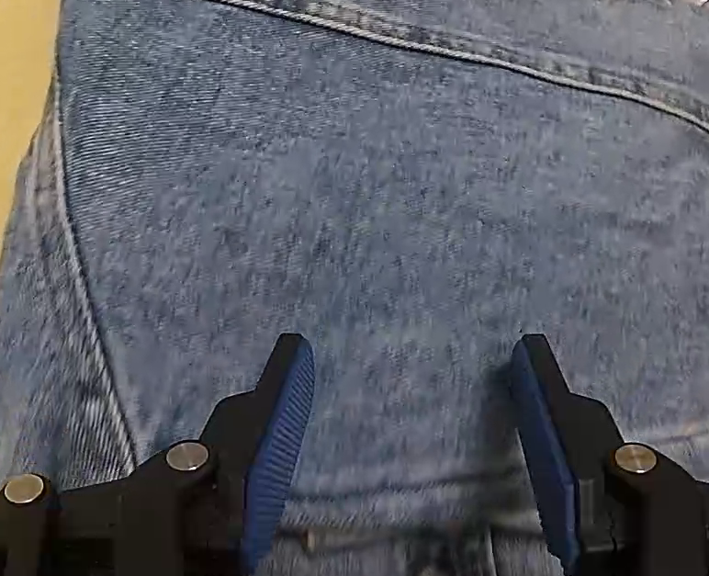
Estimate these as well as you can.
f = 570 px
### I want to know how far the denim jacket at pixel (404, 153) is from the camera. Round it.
6 inches

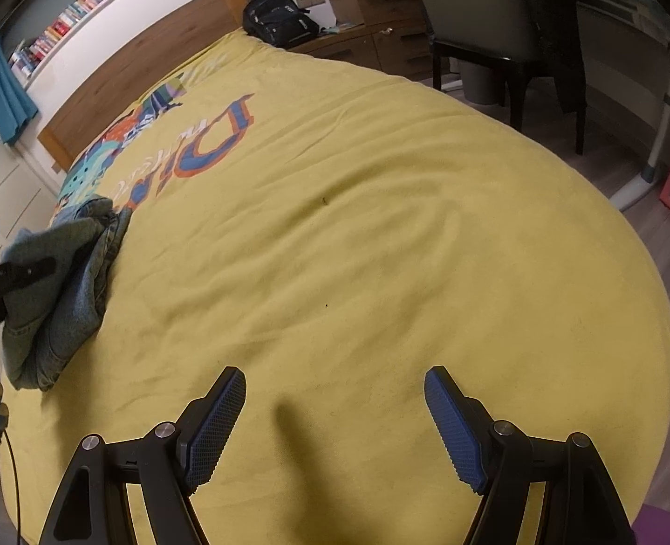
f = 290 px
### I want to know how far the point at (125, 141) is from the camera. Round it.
35 inches

